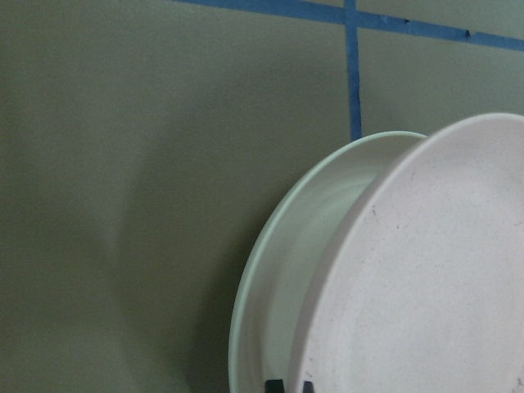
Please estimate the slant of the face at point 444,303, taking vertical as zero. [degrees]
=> 88°
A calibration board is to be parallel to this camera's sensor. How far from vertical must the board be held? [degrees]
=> 59°
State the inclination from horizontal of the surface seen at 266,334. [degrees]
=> 18°
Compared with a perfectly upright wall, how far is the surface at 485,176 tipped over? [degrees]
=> 69°
